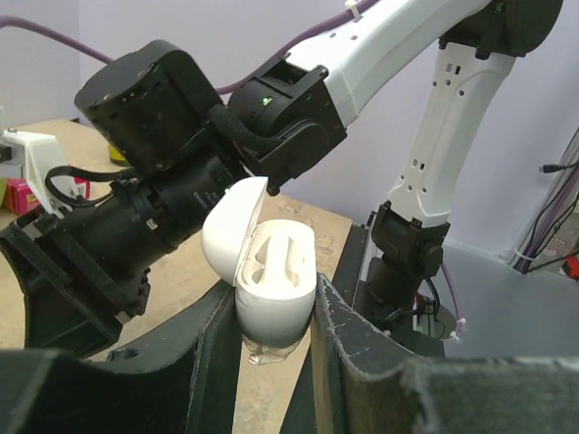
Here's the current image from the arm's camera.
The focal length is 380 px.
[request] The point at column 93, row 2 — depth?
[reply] 0.799 m.
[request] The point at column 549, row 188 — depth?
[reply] 0.682 m.
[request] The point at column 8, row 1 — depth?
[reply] 0.675 m.
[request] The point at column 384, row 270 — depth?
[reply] 0.508 m.
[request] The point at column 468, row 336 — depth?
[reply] 0.514 m.
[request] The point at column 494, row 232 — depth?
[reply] 0.745 m.
